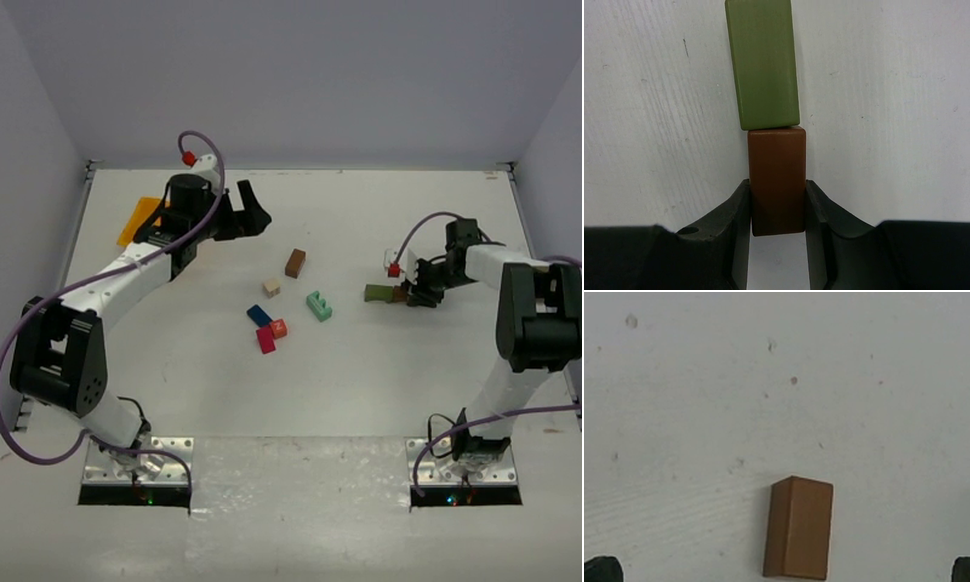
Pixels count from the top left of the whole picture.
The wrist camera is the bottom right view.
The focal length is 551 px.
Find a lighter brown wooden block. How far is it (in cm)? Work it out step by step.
Pixel: (800, 529)
Edges: (794, 578), (803, 478)
Size in pixels = √((803 − 794)² + (578 − 478)²) = 100 px
Actual size ≈ 6.0 cm
Distance from the camera = focal length × actual size / size in pixels = 551 × 6.0 / 100 = 33.1 cm
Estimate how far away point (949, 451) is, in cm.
42.7
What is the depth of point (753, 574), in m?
0.340
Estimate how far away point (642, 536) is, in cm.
31.3
